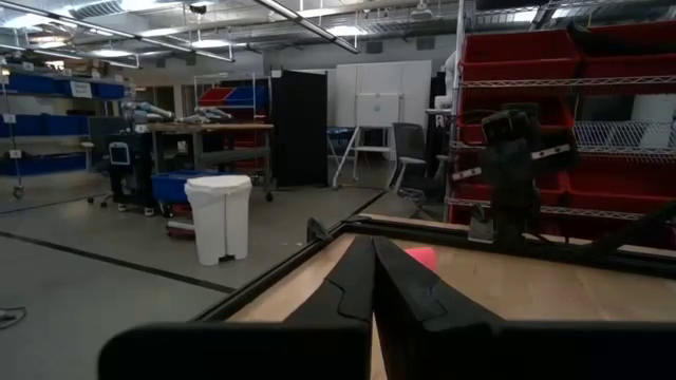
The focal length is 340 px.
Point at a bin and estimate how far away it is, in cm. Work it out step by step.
Position in the image: (217, 193)
Endpoints: (218, 176), (218, 262)
Span in pixels = 262 - 176 = 86 px
Real span: about 63.2 cm
Distance from the camera = focal length * real span / span in pixels = 340 * 63.2 / 86 = 249.9 cm
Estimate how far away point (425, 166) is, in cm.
317.2
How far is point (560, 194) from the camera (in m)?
1.799
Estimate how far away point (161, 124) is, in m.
3.421
